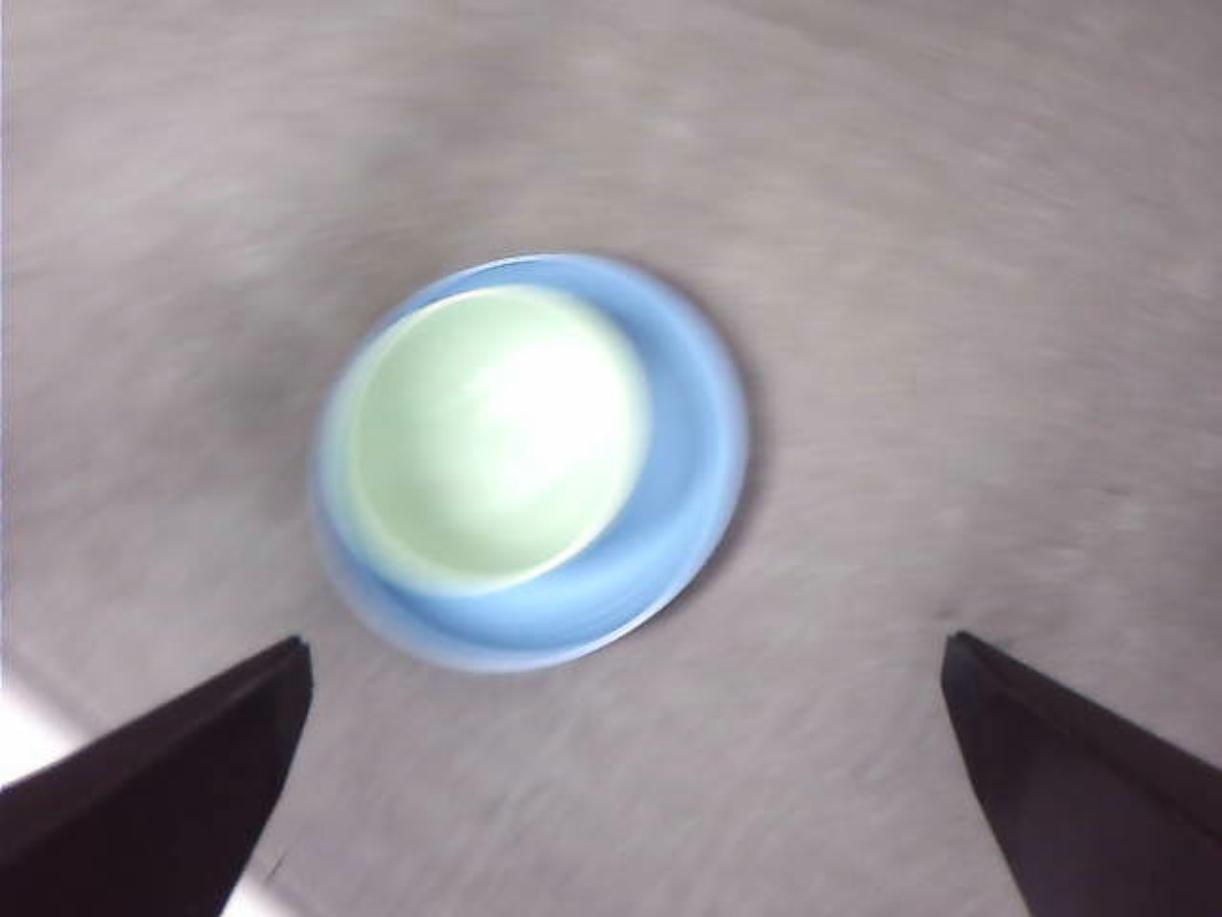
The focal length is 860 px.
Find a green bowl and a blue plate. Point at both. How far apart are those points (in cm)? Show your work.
Green bowl: pixel (493, 421), depth ≈ 41.7 cm
Blue plate: pixel (541, 621), depth ≈ 38.2 cm
Offset across the image ≈ 9.4 cm
Depth offset = 41.7 - 38.2 = 3.5 cm
Total distance = √(offset across the image² + depth offset²) = √(9.4² + 3.5²) = 10.0 cm
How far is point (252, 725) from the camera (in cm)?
10.6
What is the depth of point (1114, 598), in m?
0.346
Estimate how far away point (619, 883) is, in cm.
35.2
